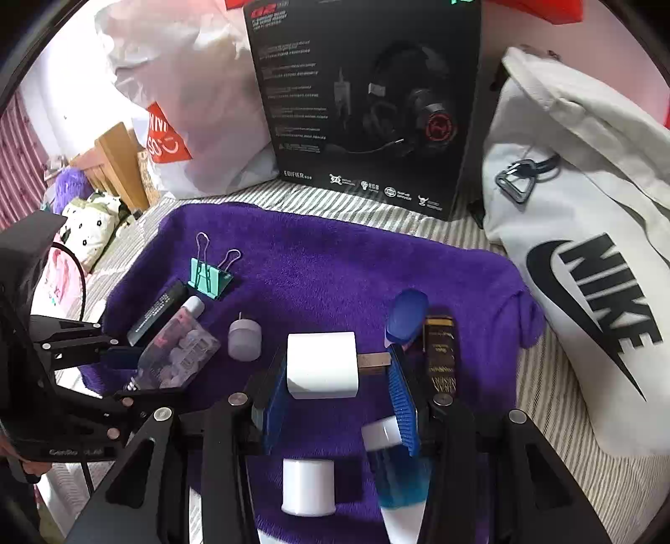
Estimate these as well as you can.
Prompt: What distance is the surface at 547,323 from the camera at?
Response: Roughly 6.6 in from the viewpoint.

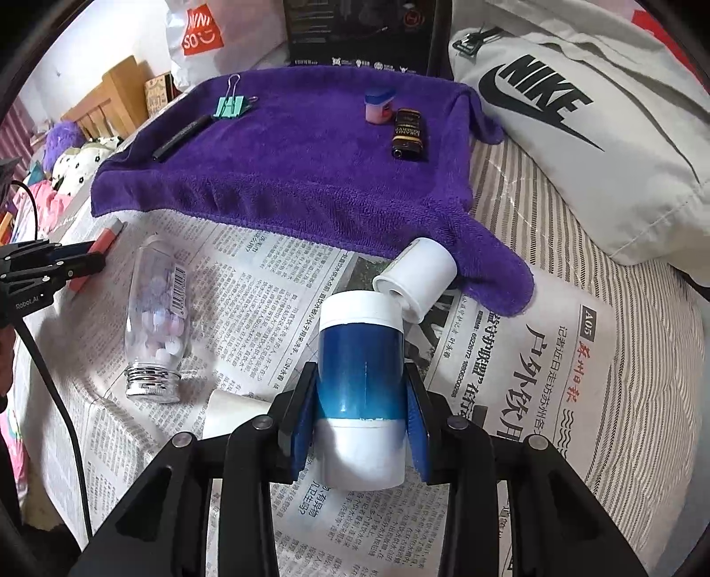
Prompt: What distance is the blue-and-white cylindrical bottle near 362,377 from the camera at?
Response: Roughly 3.6 in from the viewpoint.

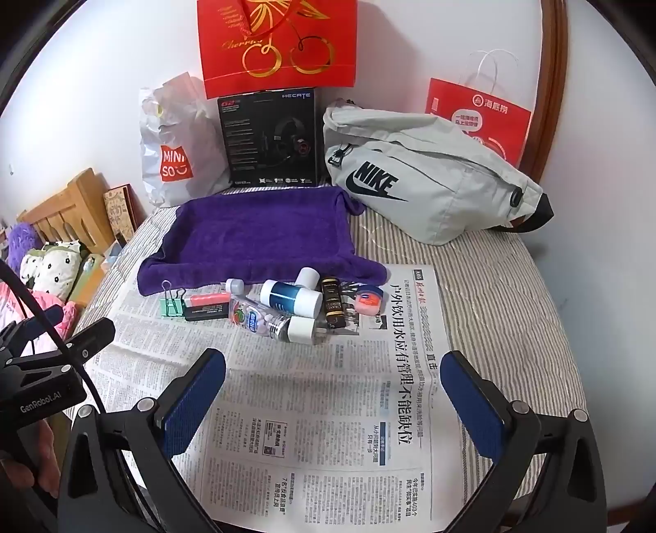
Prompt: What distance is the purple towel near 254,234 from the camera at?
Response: Roughly 17.1 in from the viewpoint.

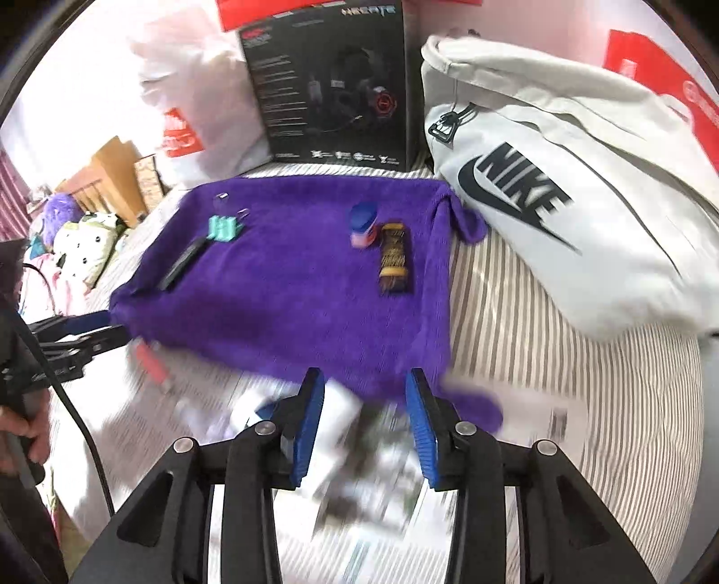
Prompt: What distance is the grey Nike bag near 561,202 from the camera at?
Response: Roughly 6.2 in from the viewpoint.

